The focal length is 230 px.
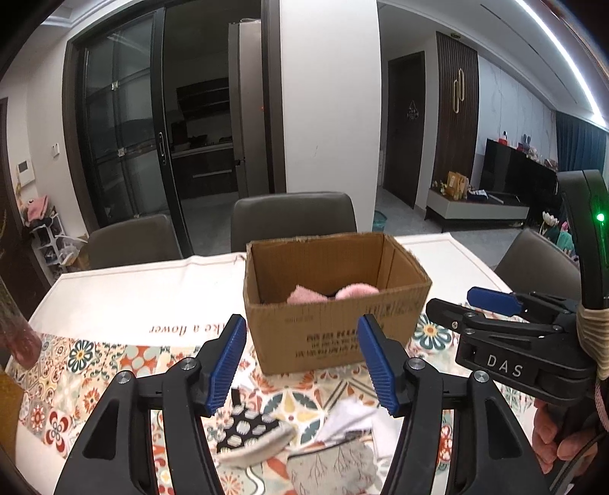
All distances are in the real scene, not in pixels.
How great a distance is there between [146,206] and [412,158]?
2995 mm

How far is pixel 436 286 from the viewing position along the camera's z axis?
48.7 cm

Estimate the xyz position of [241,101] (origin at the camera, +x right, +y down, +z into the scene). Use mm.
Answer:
(-395, -1022, 1233)

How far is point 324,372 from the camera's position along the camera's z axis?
1.093 ft

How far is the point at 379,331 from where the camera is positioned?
10.0 cm

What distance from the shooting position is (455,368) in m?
0.31

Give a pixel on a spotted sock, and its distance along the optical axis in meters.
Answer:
[247, 430], 0.228 meters

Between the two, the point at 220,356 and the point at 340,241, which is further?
the point at 340,241

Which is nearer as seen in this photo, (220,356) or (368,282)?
(220,356)

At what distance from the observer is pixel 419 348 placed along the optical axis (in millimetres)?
353

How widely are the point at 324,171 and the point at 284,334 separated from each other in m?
1.26

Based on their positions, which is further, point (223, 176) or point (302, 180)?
point (223, 176)

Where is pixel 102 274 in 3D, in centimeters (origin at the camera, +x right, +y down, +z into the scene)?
(-64.6, 4.9, 55.3)

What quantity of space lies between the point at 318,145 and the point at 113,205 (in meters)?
1.55

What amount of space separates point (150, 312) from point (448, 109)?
295.7 cm

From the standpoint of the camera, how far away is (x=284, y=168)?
4.313 ft

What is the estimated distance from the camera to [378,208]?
110.53 inches

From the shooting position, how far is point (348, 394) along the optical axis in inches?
11.74
